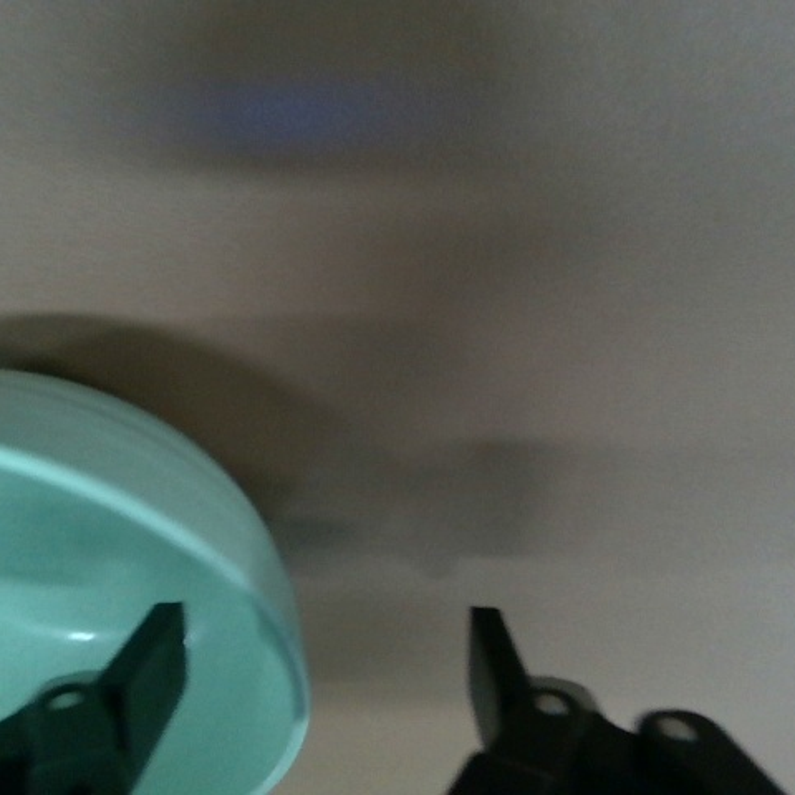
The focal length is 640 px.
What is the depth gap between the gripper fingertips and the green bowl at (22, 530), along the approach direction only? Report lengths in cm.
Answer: 0.8 centimeters.
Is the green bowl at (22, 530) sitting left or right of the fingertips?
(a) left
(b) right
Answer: (a)
